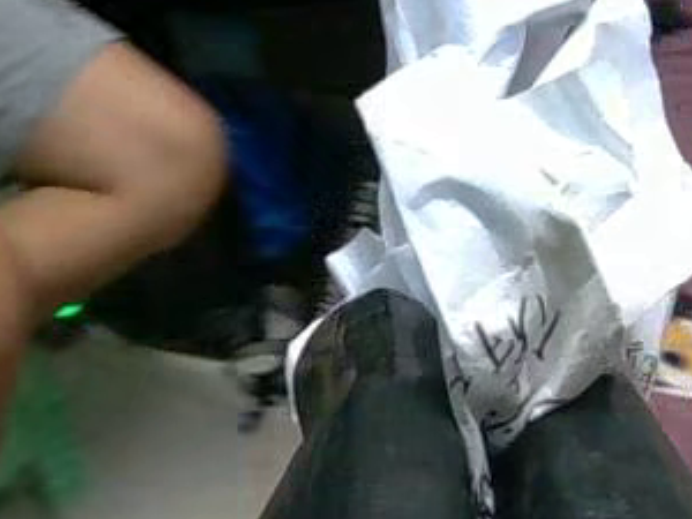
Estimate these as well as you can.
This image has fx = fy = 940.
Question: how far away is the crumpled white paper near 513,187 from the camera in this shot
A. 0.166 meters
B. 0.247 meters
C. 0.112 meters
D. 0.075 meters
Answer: D.

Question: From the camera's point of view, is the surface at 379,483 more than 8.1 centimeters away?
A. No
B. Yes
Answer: A.

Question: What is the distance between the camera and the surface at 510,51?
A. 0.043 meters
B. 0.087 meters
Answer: B.

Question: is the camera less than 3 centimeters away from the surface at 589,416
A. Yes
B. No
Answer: B.

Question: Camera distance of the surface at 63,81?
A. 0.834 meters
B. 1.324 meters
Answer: A.

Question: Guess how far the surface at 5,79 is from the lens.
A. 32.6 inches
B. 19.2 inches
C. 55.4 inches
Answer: A.

